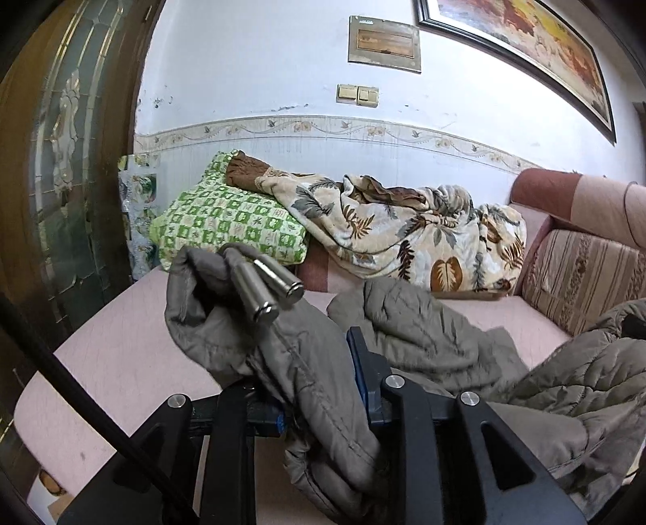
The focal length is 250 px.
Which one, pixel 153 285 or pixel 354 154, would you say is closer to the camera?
pixel 153 285

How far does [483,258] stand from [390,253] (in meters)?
0.344

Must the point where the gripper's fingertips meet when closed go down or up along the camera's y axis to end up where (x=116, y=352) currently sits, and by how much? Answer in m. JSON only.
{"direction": "down", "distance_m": 0.138}

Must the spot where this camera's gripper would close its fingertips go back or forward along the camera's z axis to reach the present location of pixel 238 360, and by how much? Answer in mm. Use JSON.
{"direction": "back", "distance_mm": 55}

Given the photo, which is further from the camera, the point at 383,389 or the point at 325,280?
the point at 325,280

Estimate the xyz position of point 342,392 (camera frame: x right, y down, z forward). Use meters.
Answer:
(0.007, 0.038, 0.071)

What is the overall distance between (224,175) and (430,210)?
2.514ft

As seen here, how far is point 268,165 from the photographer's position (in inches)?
33.87

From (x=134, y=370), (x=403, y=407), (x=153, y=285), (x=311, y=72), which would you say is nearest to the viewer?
(x=403, y=407)

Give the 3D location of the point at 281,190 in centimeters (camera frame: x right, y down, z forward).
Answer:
(-12.0, -23.5, 70.4)

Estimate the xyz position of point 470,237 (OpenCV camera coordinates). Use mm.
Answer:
(518, -113, 752)

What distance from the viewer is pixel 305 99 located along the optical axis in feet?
2.807

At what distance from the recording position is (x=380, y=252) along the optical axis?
2.399 ft

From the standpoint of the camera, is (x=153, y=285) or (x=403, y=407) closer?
(x=403, y=407)

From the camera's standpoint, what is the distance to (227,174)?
0.787 meters

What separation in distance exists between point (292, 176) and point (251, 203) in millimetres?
233

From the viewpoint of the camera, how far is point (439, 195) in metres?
0.846

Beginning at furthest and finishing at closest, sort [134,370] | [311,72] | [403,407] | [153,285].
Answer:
[311,72]
[153,285]
[134,370]
[403,407]

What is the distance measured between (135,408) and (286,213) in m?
0.602

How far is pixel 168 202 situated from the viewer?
991mm

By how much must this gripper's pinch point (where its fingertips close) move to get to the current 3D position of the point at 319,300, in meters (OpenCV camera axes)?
(-0.005, 0.053, 0.582)

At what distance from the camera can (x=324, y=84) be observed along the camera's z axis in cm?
83.0

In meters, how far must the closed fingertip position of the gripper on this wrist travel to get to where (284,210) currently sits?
0.607

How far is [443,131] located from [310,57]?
667 mm

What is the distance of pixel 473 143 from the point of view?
0.881 metres

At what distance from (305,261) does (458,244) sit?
0.513m

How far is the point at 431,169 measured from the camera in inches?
36.89
